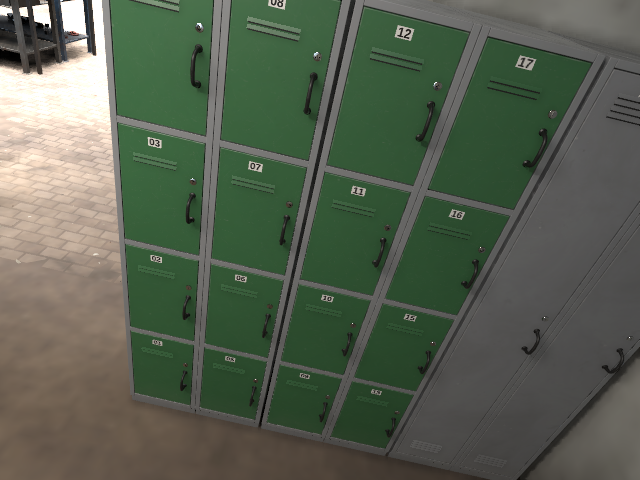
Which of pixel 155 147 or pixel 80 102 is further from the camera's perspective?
pixel 80 102

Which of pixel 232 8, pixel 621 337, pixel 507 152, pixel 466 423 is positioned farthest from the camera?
pixel 466 423

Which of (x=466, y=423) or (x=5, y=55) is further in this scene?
(x=5, y=55)

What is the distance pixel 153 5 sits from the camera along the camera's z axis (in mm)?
1043

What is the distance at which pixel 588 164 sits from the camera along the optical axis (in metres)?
1.141

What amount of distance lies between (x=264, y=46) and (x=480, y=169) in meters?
0.660

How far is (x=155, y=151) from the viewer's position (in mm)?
1259

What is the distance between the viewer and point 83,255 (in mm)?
2688

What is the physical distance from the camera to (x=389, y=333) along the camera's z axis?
155.9cm

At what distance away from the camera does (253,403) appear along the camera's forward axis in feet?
6.160

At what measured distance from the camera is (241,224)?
1.367m

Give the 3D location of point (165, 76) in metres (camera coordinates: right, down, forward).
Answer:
(-0.410, -0.434, 1.135)

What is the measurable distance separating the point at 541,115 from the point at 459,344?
2.751 feet

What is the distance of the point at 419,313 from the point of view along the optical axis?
4.891ft

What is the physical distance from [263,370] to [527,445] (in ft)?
3.855

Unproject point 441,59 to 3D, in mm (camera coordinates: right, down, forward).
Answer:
(296, -439, 1040)

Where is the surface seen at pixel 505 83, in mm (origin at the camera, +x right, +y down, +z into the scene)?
(456, -385, 1051)

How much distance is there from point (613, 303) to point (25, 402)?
2.345 metres

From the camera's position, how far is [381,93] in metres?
1.099

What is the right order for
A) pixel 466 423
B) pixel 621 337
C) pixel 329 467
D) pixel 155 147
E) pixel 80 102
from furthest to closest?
pixel 80 102 → pixel 329 467 → pixel 466 423 → pixel 621 337 → pixel 155 147

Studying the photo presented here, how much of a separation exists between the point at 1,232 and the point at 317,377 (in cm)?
230.7

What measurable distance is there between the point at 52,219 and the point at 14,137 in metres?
1.360
